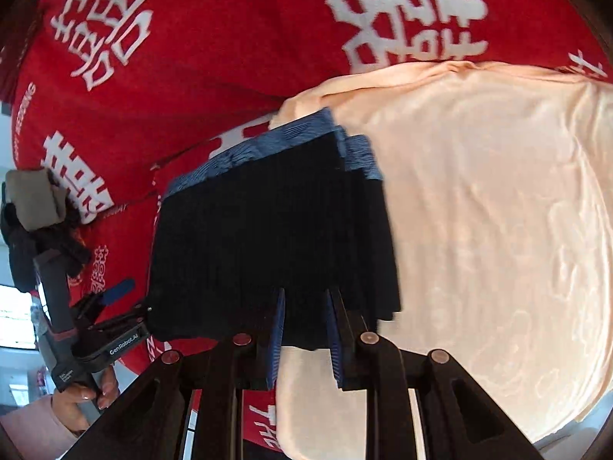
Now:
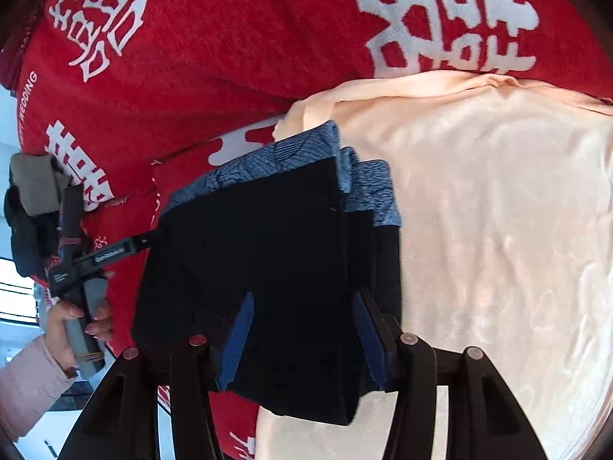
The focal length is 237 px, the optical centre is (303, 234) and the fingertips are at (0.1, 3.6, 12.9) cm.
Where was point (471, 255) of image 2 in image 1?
[444, 200]
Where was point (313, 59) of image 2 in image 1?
[300, 63]
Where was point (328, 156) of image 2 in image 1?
[329, 131]
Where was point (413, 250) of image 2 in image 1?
[395, 198]
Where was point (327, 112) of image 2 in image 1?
[315, 105]
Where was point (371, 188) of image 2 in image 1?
[359, 153]
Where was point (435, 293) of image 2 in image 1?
[420, 232]
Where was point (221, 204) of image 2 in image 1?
[234, 182]
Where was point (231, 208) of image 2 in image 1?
[246, 182]
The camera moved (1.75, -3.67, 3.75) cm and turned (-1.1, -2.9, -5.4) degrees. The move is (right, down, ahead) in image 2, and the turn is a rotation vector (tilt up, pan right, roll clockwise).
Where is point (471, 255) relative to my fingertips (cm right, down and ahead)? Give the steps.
Same point in image 1: (444, 200)
Lens distortion: too large to triangulate
Depth: about 14.3 cm
Right of the camera: about 12.4 cm
Down from the camera: about 1.5 cm
From the fingertips = (right, down, depth) - fingertips = (12.4, 1.5, 14.3) - (0.1, 3.6, 12.9) = (12.3, -2.1, 1.4) cm
If I closed now, would that point be between the fingertips? no
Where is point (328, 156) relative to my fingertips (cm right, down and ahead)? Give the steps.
Same point in image 1: (329, 131)
Lens distortion: too large to triangulate
Depth: about 13.4 cm
Right of the camera: about 1.5 cm
Down from the camera: about -4.6 cm
From the fingertips = (right, down, depth) - fingertips = (1.5, -4.6, 13.4) - (0.1, 3.6, 12.9) = (1.4, -8.2, 0.5) cm
If I closed now, would that point be between the fingertips? no
